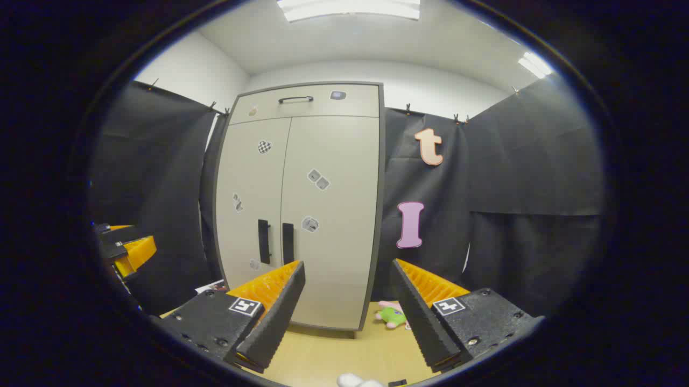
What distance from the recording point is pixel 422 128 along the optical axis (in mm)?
1006

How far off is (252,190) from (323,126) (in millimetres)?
289

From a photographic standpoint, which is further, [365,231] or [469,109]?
[469,109]

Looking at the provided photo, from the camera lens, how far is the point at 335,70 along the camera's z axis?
122.1cm

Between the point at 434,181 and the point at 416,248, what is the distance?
47.6 cm

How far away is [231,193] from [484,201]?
1246 millimetres

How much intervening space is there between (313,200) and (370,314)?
0.766 metres

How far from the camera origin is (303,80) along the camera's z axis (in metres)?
1.214

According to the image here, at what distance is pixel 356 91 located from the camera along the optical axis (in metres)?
0.451

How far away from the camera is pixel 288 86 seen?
0.463 meters

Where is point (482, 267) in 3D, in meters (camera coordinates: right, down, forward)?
(0.841, 0.488, 0.720)

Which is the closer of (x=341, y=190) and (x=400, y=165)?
(x=341, y=190)

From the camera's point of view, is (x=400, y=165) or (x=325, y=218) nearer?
(x=325, y=218)

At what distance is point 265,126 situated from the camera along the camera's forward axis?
0.450 m

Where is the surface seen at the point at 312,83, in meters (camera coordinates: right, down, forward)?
(-0.114, -0.451, 0.464)

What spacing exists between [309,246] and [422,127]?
3.593 feet

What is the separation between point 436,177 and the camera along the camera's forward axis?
3.134 ft

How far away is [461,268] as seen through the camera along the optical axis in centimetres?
89.5

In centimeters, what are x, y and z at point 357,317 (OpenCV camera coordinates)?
(4.1, 45.0, 43.7)

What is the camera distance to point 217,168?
446 millimetres

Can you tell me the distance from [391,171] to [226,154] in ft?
2.717
